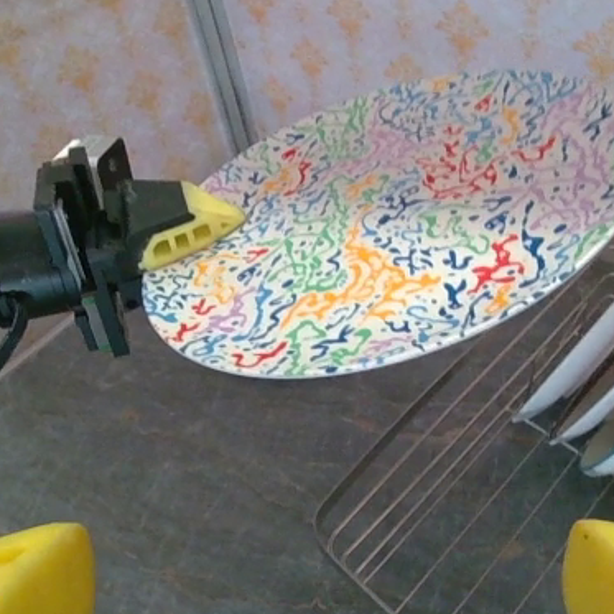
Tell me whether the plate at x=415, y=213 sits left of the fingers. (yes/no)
No.
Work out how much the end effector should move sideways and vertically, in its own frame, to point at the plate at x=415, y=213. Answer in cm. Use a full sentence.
The in-plane displacement from the gripper axis to the plate at x=415, y=213 amounts to 4.2 cm right and 2.1 cm down.
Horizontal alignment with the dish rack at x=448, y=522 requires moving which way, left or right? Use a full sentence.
For alignment with the dish rack, the direction of travel is right.
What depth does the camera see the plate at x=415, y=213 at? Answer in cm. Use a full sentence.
In camera coordinates, the plate at x=415, y=213 has a depth of 30.9 cm.
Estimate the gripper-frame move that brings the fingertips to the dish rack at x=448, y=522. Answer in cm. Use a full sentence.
In the end effector's own frame, reaching the dish rack at x=448, y=522 takes a move of 9.7 cm right, 30.3 cm down and 31.8 cm forward.
